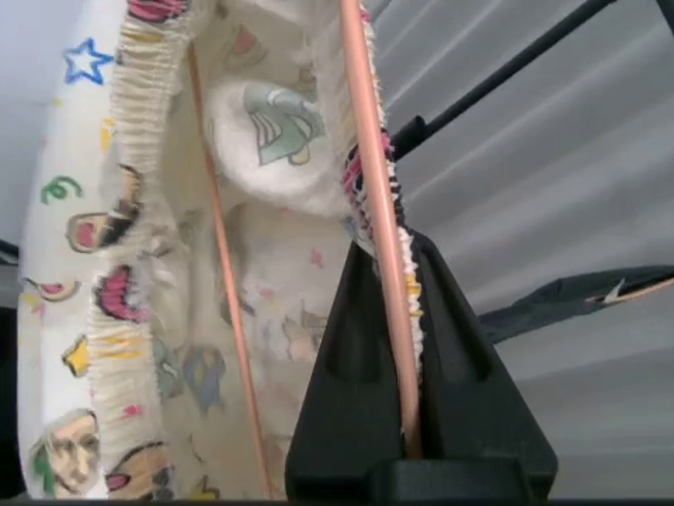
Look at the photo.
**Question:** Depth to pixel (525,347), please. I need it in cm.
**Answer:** 123.5 cm

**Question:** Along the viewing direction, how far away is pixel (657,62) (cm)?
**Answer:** 97.3 cm

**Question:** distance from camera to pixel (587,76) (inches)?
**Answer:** 43.3 in

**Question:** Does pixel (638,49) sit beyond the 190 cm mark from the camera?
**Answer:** No

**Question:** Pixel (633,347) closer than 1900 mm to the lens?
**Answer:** Yes

